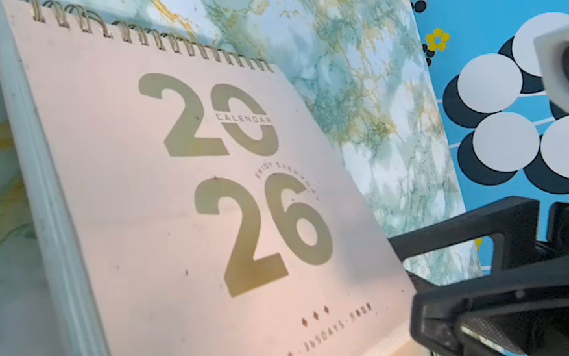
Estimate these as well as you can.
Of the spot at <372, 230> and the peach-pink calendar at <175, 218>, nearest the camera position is the peach-pink calendar at <175, 218>.
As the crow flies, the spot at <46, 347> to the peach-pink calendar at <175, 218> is 5.5cm.
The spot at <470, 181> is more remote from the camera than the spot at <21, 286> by 59.0cm.
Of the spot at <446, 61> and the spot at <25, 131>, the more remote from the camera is the spot at <446, 61>.
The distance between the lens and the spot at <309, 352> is 14.5cm.
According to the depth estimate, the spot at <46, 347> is 12.7cm from the camera.
